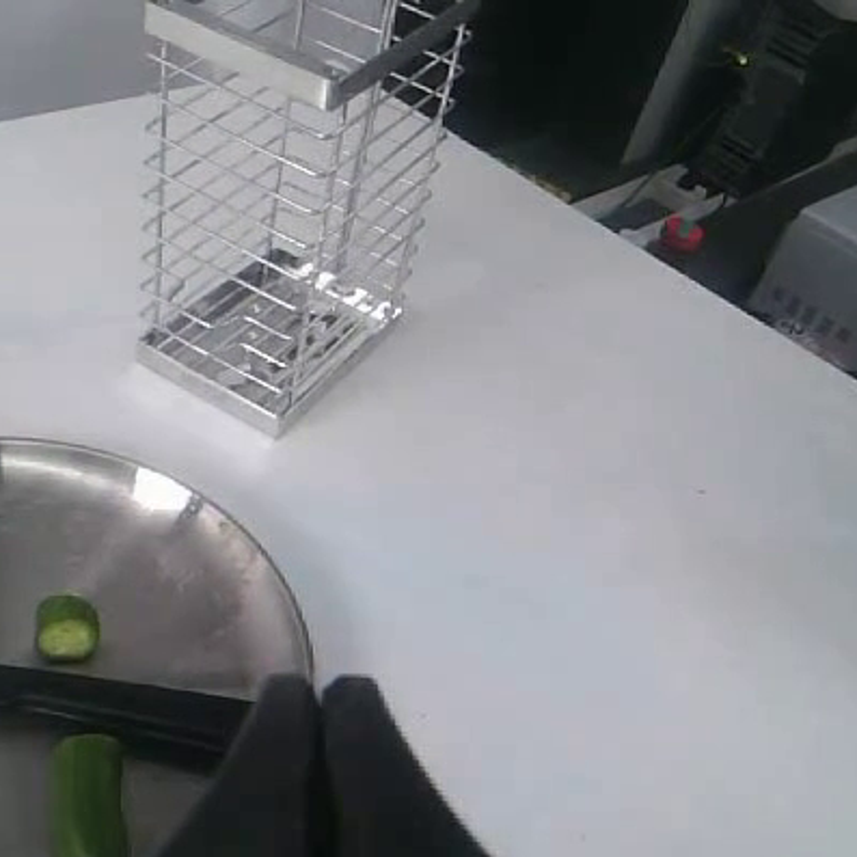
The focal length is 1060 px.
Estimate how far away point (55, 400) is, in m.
0.58
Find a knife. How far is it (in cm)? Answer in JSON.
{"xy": [182, 724], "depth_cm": 42.7}
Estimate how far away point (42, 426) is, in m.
0.56
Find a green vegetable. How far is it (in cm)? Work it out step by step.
Location: (89, 842)
Edges: (52, 820), (124, 820)
Apparent size = 124 - 52 = 72 px
Physical size ≈ 2.5 cm
Depth = focal length · physical size / apparent size = 1060 · 2.5 / 72 = 36.8 cm
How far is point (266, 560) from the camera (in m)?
0.50
